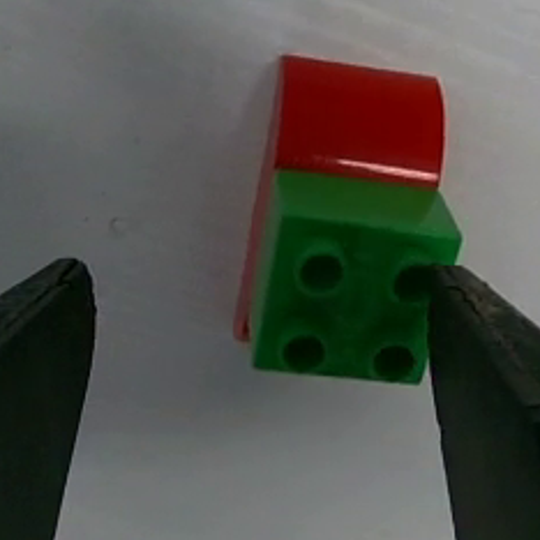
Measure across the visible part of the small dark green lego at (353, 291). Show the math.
True span ~ 3.4 cm
Opposite edges: (342, 374), (368, 182)
Span in the image = sqrt((368 - 342)**2 + (374 - 182)**2) = 194 px
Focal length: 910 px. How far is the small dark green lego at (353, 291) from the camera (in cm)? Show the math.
Depth = focal length * true span / span in the image = 910 * 3.4 / 194 = 15.9 cm
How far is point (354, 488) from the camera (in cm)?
22.4
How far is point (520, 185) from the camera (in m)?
0.192
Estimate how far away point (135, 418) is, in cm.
21.1
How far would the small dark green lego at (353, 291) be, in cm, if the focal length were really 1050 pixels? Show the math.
Depth = focal length * true span / span in the image = 1050 * 3.4 / 194 = 18.4 cm
